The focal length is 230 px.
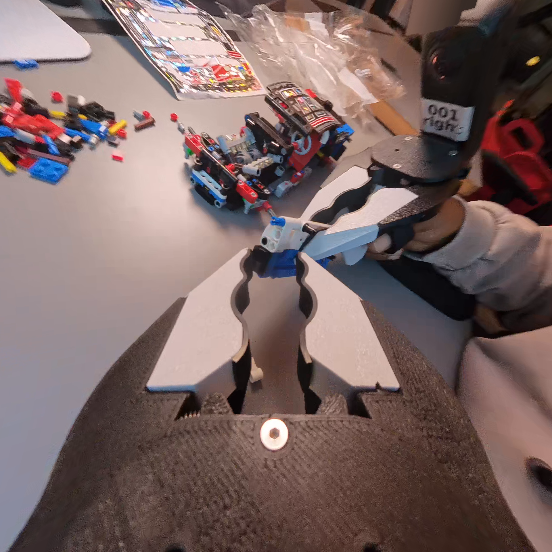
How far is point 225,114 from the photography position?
0.299m

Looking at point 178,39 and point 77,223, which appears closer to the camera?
point 77,223

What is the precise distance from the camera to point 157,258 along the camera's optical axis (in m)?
0.175

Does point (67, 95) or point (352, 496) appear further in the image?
point (67, 95)

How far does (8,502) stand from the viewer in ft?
0.322

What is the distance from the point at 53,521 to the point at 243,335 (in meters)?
0.053

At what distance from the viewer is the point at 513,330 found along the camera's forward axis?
0.287 m

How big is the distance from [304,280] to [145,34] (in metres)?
0.378

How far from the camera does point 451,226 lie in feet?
0.750

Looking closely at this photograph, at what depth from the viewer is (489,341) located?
0.253 m

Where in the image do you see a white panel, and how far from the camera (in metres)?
[282, 237], 0.143 metres

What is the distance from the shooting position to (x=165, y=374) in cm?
6.6

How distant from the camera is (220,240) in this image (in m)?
0.206

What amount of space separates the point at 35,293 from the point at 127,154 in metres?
0.139

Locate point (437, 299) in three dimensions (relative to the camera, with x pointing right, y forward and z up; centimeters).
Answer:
(20.3, 29.0, -3.0)

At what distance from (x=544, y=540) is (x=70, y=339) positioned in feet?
0.993

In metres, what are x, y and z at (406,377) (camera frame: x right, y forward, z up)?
(0.037, 0.066, -0.029)

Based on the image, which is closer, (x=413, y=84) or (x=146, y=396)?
(x=146, y=396)
